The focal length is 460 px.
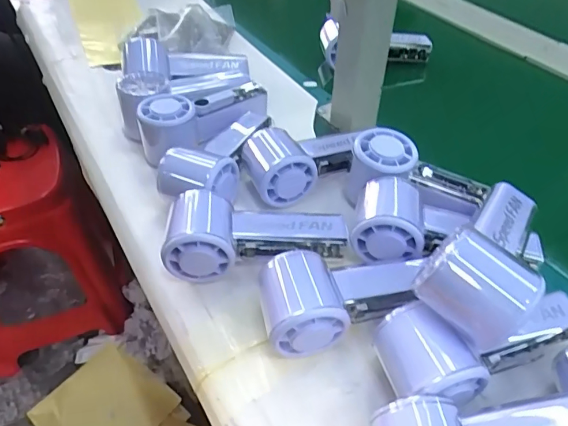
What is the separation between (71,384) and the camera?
112.0cm

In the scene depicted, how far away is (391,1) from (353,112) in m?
0.124

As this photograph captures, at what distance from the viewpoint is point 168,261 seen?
1.198ft

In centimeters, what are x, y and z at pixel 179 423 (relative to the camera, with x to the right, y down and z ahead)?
(-23.9, 48.3, 106.2)

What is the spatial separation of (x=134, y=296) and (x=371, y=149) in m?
0.921

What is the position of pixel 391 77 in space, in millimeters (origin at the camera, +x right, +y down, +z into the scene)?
(160, -202, 689)

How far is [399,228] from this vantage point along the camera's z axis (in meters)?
0.363

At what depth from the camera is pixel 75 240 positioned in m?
0.990

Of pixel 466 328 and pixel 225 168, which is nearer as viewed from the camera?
pixel 466 328

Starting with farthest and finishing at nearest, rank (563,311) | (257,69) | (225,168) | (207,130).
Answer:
(257,69)
(207,130)
(225,168)
(563,311)

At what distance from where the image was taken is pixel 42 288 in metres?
1.244

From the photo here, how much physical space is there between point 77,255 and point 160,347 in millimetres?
305

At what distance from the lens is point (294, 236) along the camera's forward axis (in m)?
0.385

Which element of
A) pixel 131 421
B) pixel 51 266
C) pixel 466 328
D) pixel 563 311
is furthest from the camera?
pixel 51 266

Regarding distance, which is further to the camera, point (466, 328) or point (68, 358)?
point (68, 358)

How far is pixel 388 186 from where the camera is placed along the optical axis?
38.9cm

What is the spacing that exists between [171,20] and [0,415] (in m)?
0.965

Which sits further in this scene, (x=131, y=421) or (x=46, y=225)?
(x=131, y=421)

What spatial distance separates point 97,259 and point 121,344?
0.731 ft

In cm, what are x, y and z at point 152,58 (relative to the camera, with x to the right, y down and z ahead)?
(-17.7, -20.8, 62.2)

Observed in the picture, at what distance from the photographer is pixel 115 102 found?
521 mm

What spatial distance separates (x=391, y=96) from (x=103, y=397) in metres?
0.946

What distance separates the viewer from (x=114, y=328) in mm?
1179
